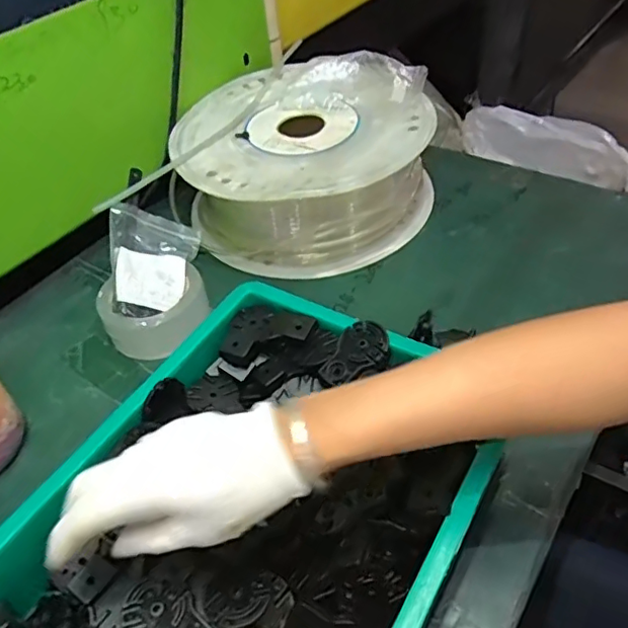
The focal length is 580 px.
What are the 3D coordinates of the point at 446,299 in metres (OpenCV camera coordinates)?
(0.143, -0.016, 0.632)

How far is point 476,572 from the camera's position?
420mm

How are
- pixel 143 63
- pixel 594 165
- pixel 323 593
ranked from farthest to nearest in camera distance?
pixel 594 165, pixel 143 63, pixel 323 593

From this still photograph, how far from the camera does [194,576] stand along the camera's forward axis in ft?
1.243

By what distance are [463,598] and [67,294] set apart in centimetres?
50.9

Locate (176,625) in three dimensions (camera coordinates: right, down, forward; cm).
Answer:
(-8.3, 18.9, 35.4)

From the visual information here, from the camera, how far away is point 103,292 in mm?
592

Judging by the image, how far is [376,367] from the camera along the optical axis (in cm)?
45.6

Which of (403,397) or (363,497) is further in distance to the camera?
(363,497)

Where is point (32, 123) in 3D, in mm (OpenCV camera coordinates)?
(-284, -193, 591)

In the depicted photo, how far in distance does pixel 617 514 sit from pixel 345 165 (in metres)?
0.487

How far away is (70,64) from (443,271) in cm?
45.0

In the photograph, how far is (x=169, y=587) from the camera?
1.216 feet

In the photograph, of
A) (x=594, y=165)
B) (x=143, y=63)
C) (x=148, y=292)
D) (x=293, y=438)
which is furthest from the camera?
(x=594, y=165)

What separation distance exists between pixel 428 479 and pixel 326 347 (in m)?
0.147

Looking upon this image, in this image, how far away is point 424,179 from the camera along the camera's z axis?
74.9cm

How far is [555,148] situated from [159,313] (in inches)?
49.65

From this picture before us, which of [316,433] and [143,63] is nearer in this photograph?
[316,433]

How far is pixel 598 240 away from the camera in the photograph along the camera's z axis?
63.1 centimetres

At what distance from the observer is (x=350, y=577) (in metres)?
0.362

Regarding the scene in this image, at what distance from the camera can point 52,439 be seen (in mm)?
527

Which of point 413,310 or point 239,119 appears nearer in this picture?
point 413,310

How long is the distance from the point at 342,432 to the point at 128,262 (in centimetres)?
35.3
